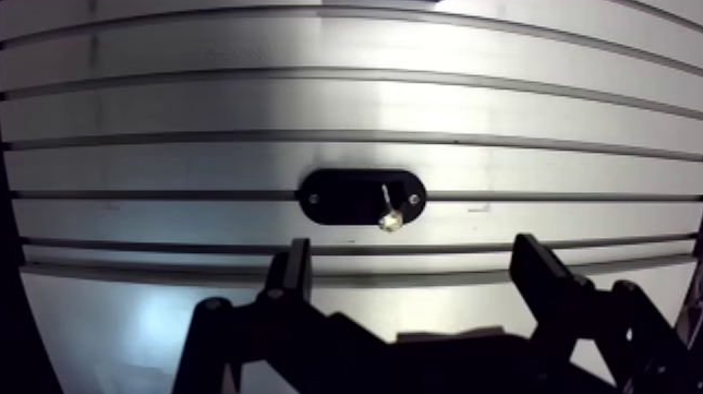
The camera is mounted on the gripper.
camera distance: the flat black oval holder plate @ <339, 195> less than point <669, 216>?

Yes.

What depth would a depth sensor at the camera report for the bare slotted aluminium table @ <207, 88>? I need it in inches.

Approximately 12.3 inches.

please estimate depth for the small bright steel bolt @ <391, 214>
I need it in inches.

Approximately 11.9 inches.

